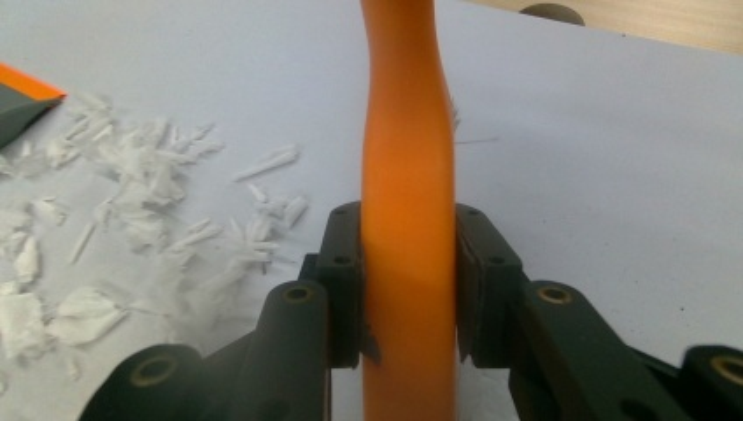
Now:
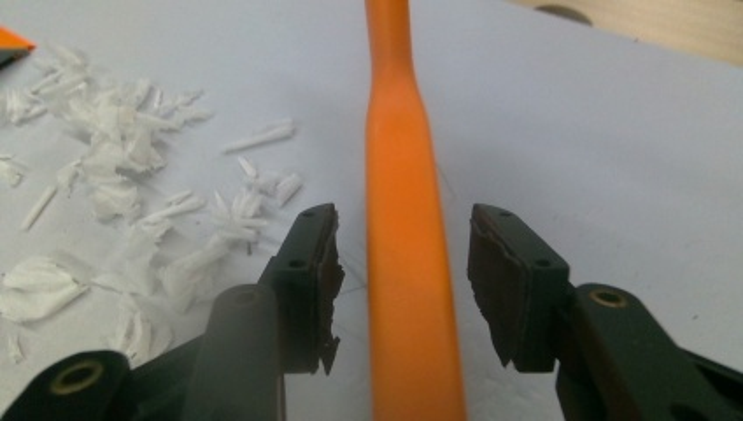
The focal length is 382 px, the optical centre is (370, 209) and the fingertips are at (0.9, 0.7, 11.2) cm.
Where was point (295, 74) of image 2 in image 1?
[296, 100]
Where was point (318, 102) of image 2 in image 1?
[318, 126]
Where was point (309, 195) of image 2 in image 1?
[314, 215]
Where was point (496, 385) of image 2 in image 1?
[492, 381]
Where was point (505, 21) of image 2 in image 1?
[493, 27]
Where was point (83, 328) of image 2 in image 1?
[126, 348]
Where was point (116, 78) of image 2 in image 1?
[137, 119]
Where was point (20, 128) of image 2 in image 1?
[59, 172]
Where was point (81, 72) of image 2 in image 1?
[106, 116]
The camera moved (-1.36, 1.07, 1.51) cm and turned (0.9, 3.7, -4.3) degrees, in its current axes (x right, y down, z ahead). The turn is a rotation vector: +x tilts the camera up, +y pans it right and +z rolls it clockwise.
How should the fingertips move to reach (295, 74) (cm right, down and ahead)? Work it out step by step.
In image 1: (296, 100)
Lens distortion: small
Without the rotation = (296, 100) rotated by (-0.9, -3.7, 4.3) degrees = (279, 99)
Parallax in y = 99 - 74 = 25 px
Pixels from centre = 99 - 209 = -110 px
Depth = (focal length · move down - pixels from centre · move ahead) / parallax = (382 · 1.07 - (-110) · 1.51) / 25 = (408.74 - (-166.1)) / 25 = 574.84 / 25 = 23.0 cm
Right of the camera = (x - centre x) · depth / focal length = (295 - 370) · 23.0 / 382 = -4.5 cm
Down from the camera = (y - centre y) · depth / focal length = (74 - 209) · 23.0 / 382 = -8.1 cm
Offset = (right, down, depth) - fingertips = (-4.5, -8.1, 23.0) - (0.9, 0.7, 11.2) = (-5.4, -8.8, 11.8) cm
Between the fingers? no
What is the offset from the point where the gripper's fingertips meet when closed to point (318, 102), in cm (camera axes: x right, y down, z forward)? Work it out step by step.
In image 1: (318, 126)
Lens distortion: small
Without the rotation = (318, 126) rotated by (-0.9, -3.7, 4.3) degrees = (299, 127)
Parallax in y = 127 - 102 = 25 px
Pixels from centre = 127 - 209 = -82 px
Depth = (focal length · move down - pixels from centre · move ahead) / parallax = (382 · 1.07 - (-82) · 1.51) / 25 = (408.74 - (-123.82)) / 25 = 532.56 / 25 = 21.3 cm
Right of the camera = (x - centre x) · depth / focal length = (318 - 370) · 21.3 / 382 = -2.9 cm
Down from the camera = (y - centre y) · depth / focal length = (102 - 209) · 21.3 / 382 = -6.0 cm
Offset = (right, down, depth) - fingertips = (-2.9, -6.0, 21.3) - (0.9, 0.7, 11.2) = (-3.8, -6.7, 10.1) cm
Between the fingers? no
